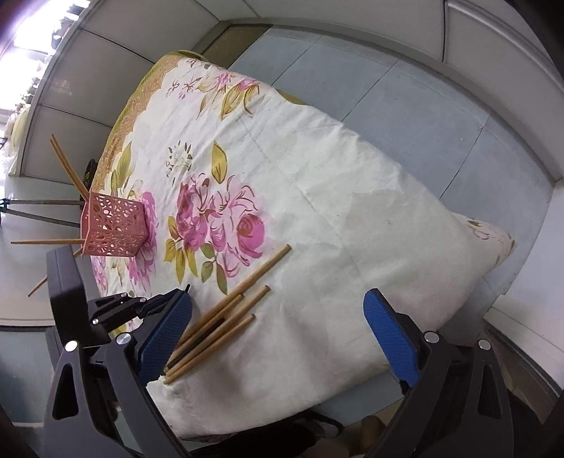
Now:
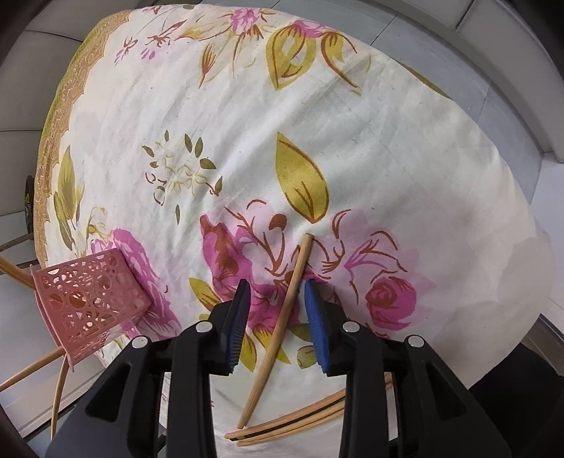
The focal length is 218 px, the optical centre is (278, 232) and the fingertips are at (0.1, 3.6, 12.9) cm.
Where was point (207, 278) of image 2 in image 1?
[175, 215]
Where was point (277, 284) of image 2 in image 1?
[200, 216]
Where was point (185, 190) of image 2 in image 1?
[179, 169]
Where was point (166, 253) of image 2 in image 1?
[163, 203]
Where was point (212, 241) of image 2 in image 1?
[181, 193]
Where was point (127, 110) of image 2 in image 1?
[166, 127]
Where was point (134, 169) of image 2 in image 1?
[162, 159]
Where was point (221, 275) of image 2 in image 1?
[180, 212]
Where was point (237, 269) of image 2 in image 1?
[187, 208]
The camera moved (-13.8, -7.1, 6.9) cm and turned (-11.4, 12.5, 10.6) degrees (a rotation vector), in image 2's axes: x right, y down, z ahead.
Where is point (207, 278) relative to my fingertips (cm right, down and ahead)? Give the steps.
In image 1: (175, 215)
Lens distortion: too large to triangulate
Depth by eye ≈ 14.4 cm
Right of the camera ≈ -5.0 cm
Down from the camera ≈ 3.2 cm
Offset = (right, down, depth) - fingertips = (-5.0, 3.2, 14.4) - (0.1, 3.6, 12.9) = (-5.1, -0.4, 1.5) cm
Is that point where the fingertips would close? no
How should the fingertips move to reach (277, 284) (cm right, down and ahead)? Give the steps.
In image 1: (200, 216)
Lens distortion: small
Corrected for the turn = (200, 216) rotated by (11.4, -12.5, -10.6) degrees = (131, 189)
Disparity in x = 131 - 277 = -146 px
Pixels from centre = 131 - 278 = -147 px
Depth = (focal length × move right - pixels from centre × move ahead) / disparity = (218 × (-13.8) - (-147) × 6.9) / (-146) = (-3008.4 - (-1014.3)) / (-146) = -1994.1 / (-146) = 13.7 cm
Right of the camera = (x - centre x) × depth / focal length = (277 - 278) × 13.7 / 218 = -0.1 cm
Down from the camera = (y - centre y) × depth / focal length = (284 - 232) × 13.7 / 218 = 3.3 cm
Offset = (right, down, depth) - fingertips = (-0.1, 3.3, 13.7) - (0.1, 3.6, 12.9) = (-0.2, -0.3, 0.8) cm
Is that point where the fingertips would close? maybe
